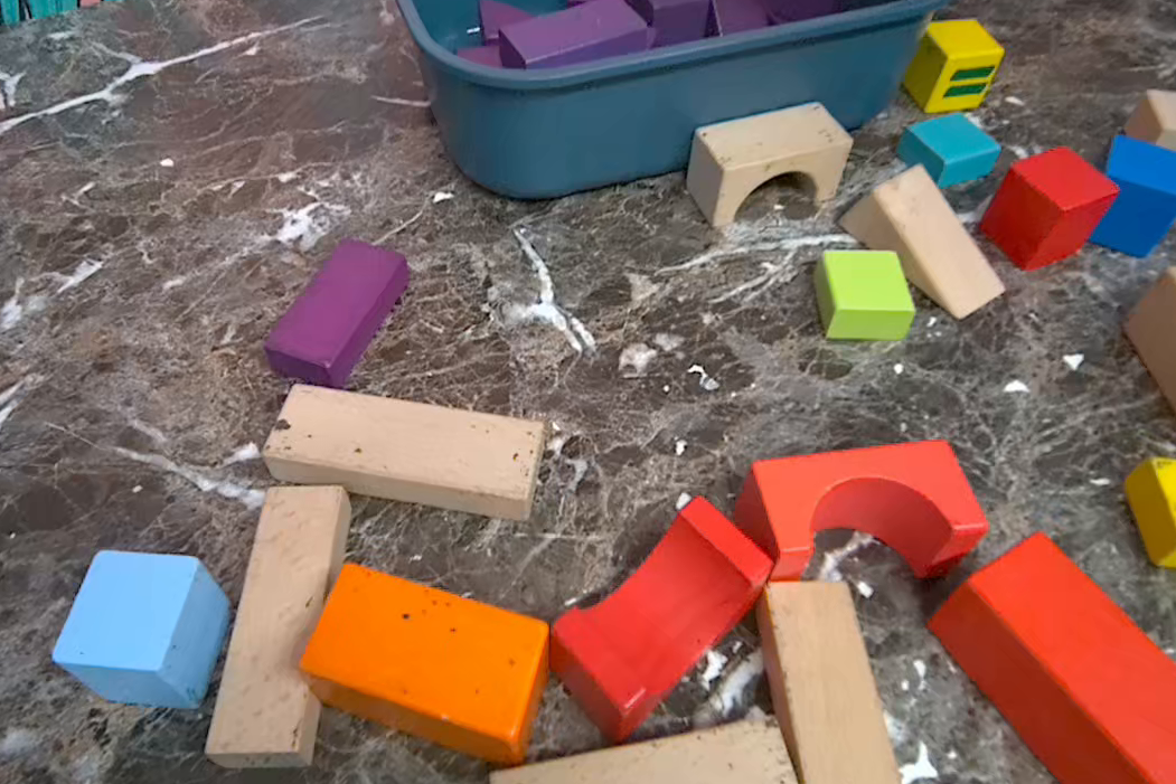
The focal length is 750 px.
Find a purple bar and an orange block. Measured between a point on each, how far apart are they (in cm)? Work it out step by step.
Purple bar: pixel (591, 32), depth ≈ 33.2 cm
Orange block: pixel (426, 661), depth ≈ 19.0 cm
Difference in the image plane ≈ 21.9 cm
Depth difference = 33.2 − 19.0 = 14.2 cm
Total distance = √(difference in the image plane² + depth difference²) = √(21.9² + 14.2²) = 26.1 cm
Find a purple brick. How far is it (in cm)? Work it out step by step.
Pixel: (322, 334)
Edge pixels: (296, 378), (377, 246)
Span in pixels = √((377 − 296)² + (378 − 246)²) = 155 px
Physical span ≈ 6.1 cm
Depth = focal length × physical span ÷ span in pixels = 750 × 6.1 ÷ 155 = 29.5 cm
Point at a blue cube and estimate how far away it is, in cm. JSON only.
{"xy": [143, 633], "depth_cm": 19.4}
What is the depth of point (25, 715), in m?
0.212
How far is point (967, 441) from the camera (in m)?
0.261
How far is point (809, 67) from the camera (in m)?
0.315
